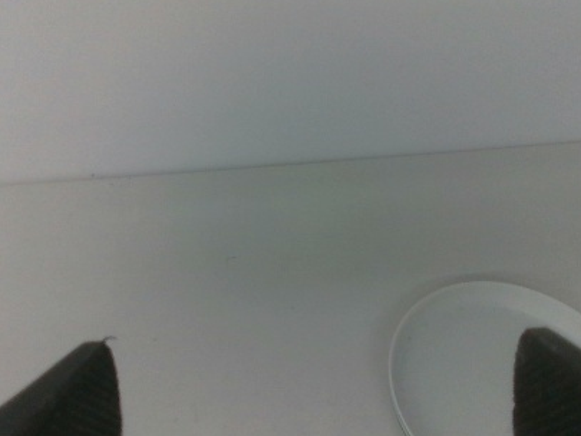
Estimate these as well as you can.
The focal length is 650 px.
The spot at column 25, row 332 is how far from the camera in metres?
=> 0.505 metres
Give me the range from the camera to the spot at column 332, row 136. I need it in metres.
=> 0.643 metres
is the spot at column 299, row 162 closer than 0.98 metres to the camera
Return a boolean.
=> True
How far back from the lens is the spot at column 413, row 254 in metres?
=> 0.582 metres
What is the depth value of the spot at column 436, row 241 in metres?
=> 0.595 metres
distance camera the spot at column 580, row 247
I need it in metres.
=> 0.602 metres
